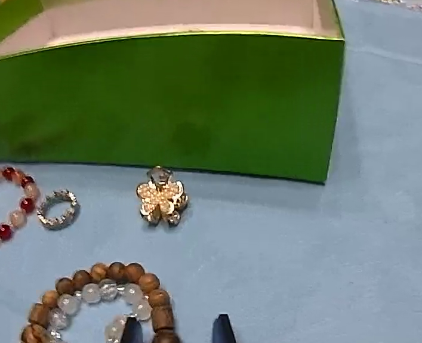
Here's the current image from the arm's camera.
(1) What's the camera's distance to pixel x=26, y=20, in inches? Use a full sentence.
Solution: In camera coordinates, pixel x=26, y=20 has a depth of 12.4 inches.
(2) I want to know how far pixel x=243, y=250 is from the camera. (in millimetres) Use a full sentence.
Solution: The depth of pixel x=243, y=250 is 148 millimetres.
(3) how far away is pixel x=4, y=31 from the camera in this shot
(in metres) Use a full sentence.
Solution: From where the picture was taken, pixel x=4, y=31 is about 0.288 metres away.
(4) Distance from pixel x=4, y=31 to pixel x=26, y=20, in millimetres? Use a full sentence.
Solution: As the crow flies, pixel x=26, y=20 to pixel x=4, y=31 is 34 millimetres.
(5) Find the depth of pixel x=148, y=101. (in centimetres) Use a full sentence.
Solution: From the viewpoint of this photo, pixel x=148, y=101 is 15.9 centimetres away.
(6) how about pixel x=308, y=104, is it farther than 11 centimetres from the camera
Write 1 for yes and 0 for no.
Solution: 1
